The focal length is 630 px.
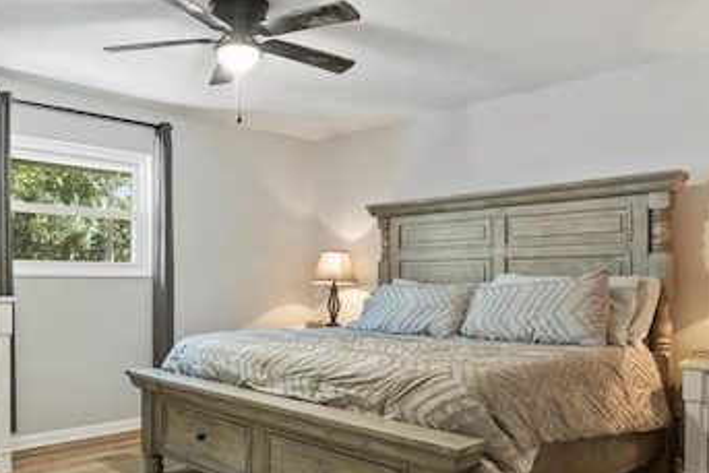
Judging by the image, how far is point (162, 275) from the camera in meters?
4.47

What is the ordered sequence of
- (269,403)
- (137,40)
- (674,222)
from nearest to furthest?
1. (269,403)
2. (137,40)
3. (674,222)

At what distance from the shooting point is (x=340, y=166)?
576cm

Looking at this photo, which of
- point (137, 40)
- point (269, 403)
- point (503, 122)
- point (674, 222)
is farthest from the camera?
point (503, 122)

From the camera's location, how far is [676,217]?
3.98 metres

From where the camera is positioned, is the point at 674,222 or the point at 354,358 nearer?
the point at 354,358

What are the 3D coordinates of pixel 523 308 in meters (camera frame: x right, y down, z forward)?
(0.91, 0.41, 3.64)

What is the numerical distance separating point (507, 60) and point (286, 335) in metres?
2.06

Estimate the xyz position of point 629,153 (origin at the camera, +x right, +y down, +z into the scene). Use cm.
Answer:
(162, -48, 418)

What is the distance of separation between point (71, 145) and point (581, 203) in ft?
11.0

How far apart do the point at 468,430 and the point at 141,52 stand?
8.88 ft

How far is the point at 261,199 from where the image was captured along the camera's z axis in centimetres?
544

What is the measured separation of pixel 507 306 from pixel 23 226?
312cm

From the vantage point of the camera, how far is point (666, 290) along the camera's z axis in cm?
380

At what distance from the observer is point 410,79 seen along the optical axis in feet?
13.9

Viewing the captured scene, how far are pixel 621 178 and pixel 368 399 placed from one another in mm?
2279

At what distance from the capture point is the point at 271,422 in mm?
2642

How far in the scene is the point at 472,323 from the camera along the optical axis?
12.5 feet

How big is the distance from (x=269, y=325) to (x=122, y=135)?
2041mm

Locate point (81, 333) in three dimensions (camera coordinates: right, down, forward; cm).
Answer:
(-191, 68, 411)

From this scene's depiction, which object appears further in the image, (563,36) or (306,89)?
(306,89)

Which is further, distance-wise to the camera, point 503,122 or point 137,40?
point 503,122

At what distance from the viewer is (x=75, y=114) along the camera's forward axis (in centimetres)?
418
